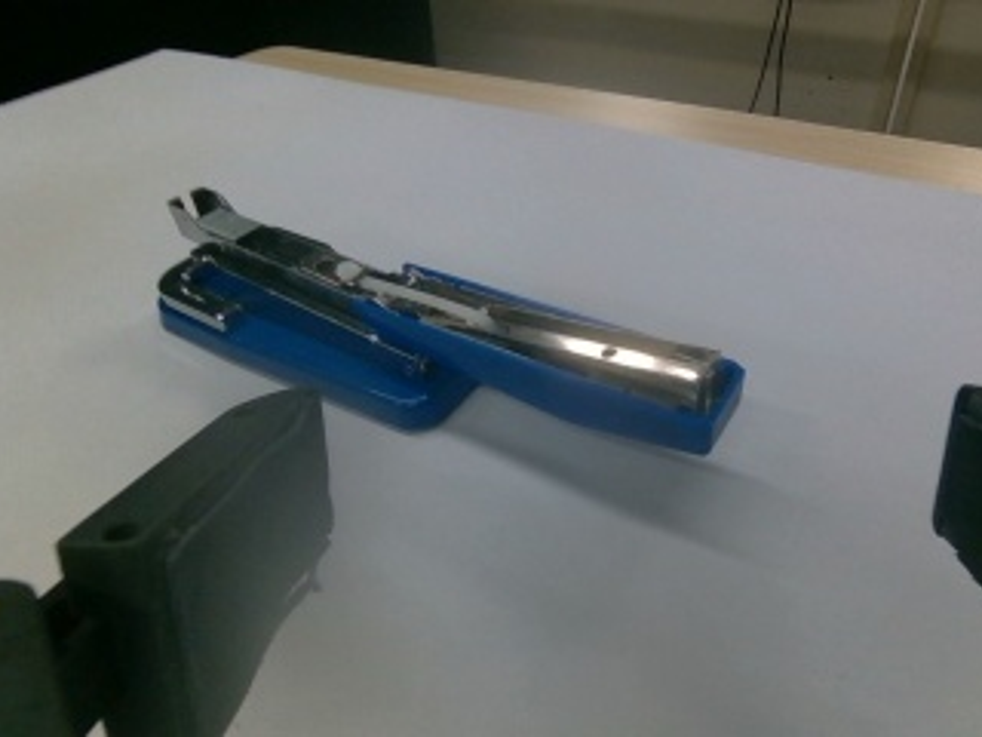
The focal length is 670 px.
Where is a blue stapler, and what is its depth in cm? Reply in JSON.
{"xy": [391, 339], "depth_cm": 20.0}
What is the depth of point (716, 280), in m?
0.250
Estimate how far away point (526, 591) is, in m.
0.160
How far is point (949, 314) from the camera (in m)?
0.227
